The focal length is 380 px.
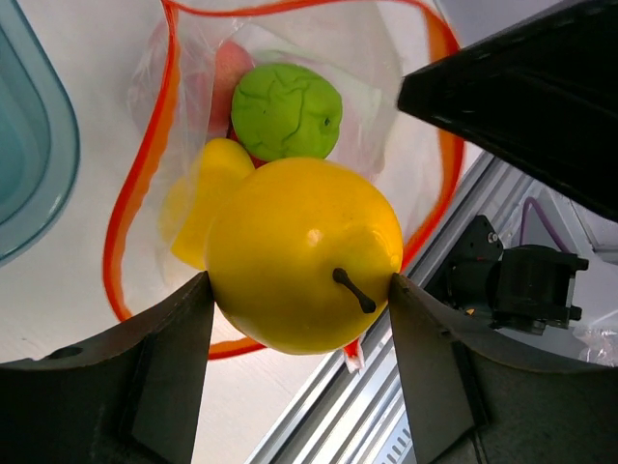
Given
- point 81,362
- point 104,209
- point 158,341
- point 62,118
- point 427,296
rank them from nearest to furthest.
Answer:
point 81,362
point 158,341
point 427,296
point 62,118
point 104,209

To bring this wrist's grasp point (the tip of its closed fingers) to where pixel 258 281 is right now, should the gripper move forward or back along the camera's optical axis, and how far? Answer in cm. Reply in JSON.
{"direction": "back", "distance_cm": 2.6}

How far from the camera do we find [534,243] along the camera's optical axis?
0.58 meters

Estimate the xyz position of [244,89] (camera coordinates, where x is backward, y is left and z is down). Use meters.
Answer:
(-0.237, 0.042, -0.092)

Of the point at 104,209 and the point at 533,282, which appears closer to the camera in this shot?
the point at 104,209

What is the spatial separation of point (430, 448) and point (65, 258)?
290 mm

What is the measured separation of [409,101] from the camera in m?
0.13

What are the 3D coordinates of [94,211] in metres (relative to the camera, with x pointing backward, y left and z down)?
(-0.295, 0.171, -0.019)

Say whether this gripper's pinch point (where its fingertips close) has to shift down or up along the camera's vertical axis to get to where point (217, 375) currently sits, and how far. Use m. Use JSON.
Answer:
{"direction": "down", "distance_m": 0.107}

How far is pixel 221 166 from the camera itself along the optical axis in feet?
0.76

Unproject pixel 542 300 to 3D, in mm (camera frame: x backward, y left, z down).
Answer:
(-359, -223, 62)

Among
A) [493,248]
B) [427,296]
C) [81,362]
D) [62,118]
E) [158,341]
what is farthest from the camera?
[493,248]

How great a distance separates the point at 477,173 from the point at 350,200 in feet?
1.51

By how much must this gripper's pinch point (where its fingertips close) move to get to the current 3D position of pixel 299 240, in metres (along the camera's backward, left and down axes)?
(0.029, 0.002, -0.018)

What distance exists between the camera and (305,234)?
0.397 ft

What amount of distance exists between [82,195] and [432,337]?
292 mm

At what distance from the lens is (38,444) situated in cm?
5.2

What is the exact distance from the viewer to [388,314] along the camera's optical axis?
44.1 centimetres

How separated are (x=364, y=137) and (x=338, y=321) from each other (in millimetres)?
323

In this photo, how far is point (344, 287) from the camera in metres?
0.12

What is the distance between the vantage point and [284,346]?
0.13 meters

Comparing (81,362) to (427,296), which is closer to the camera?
(81,362)

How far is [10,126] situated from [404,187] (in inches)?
14.63

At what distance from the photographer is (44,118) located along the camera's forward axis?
0.703 ft

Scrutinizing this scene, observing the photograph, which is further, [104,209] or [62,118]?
[104,209]

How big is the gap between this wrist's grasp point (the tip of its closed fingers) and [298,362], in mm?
256

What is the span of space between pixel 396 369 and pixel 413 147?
26.8 cm
